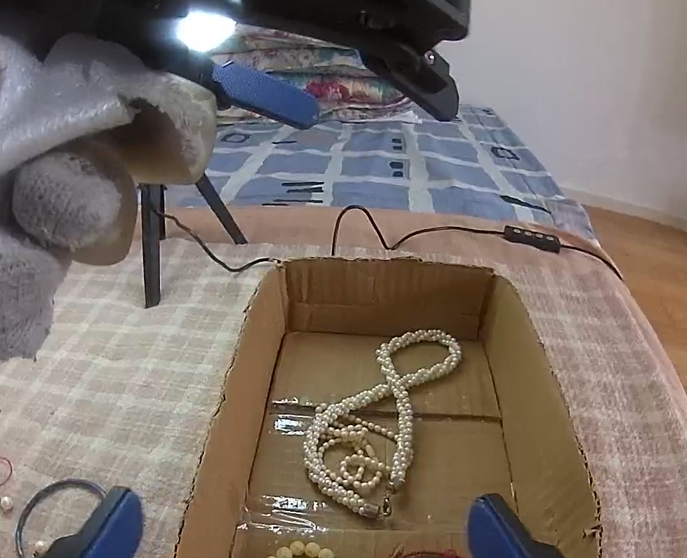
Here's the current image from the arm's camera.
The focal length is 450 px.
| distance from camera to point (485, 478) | 23.5 centimeters |
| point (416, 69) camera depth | 13.8 centimeters |
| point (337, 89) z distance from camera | 105.1 centimeters |
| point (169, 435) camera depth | 26.2 centimeters |
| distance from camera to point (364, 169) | 75.9 centimeters |
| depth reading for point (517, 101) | 143.1 centimeters |
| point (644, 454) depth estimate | 24.1 centimeters |
